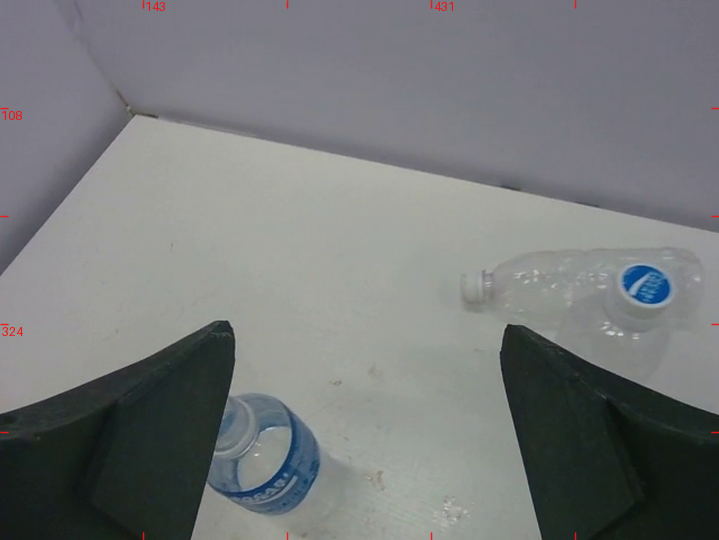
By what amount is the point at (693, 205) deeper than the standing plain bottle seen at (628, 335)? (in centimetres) about 21.5cm
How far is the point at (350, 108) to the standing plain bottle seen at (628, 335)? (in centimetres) about 40.4cm
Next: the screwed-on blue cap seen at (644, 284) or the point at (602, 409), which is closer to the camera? the point at (602, 409)
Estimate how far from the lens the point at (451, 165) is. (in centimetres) about 58.6cm
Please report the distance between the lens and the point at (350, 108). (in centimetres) about 57.0cm
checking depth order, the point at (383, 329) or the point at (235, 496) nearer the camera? the point at (235, 496)
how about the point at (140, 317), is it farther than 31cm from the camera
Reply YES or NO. YES
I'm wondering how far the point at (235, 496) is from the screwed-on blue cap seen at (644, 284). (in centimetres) about 25.7cm
